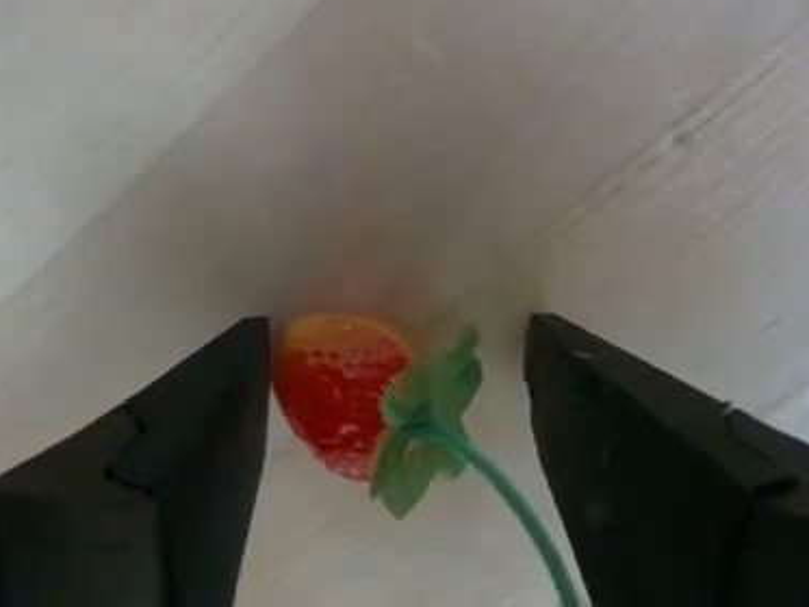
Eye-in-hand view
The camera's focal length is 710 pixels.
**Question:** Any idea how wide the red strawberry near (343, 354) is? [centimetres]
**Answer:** Maybe 1.6 centimetres.

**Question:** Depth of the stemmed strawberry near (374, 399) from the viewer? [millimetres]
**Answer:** Estimated at 95 millimetres.

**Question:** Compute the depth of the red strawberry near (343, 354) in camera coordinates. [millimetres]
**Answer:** It's roughly 96 millimetres from the lens.

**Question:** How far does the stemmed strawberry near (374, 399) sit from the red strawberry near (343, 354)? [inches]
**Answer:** That's roughly 0.3 inches.

